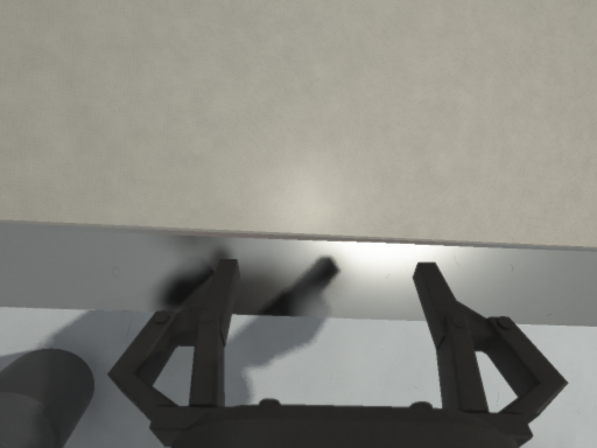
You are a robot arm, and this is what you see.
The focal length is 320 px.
> How much farther than pixel (564, 340) is pixel (464, 50) from the camera?
870 millimeters
> What is the distance between pixel (288, 134) and the cylinder at pixel (43, 398), measured point to point?
879 millimeters
> Nearer to camera: the cylinder at pixel (43, 398), or pixel (288, 134)?
the cylinder at pixel (43, 398)
> Work out how far pixel (220, 196) is from the camera's viewpoint.
877 millimeters
> Less than 60 millimeters from the camera: is that where pixel (93, 240) is? (yes/no)
no
